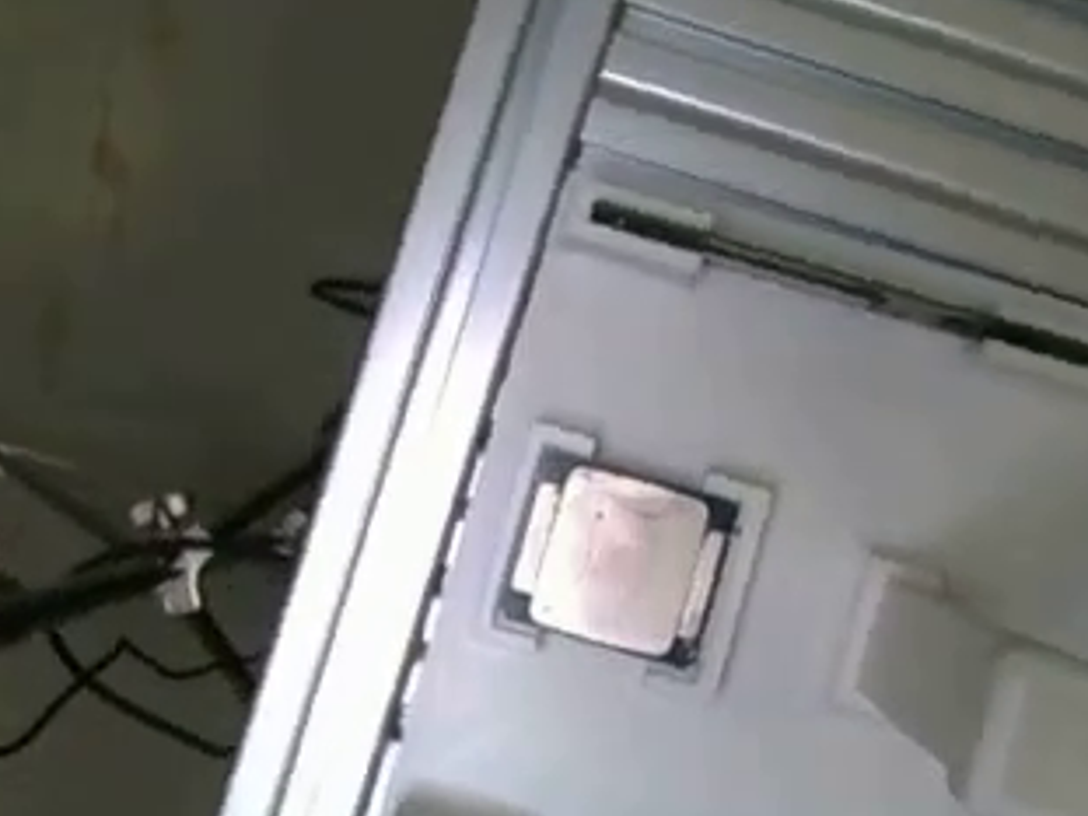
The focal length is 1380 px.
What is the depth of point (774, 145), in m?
0.372
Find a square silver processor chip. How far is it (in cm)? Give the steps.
Location: (617, 558)
Edges: (524, 533), (712, 588)
Span in pixels = sqrt((712 - 524)^2 + (588 - 533)^2) = 196 px
Real span: about 4.9 cm
Depth = focal length * real span / span in pixels = 1380 * 4.9 / 196 = 34.5 cm
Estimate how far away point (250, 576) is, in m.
1.072
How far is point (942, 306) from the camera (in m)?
0.336
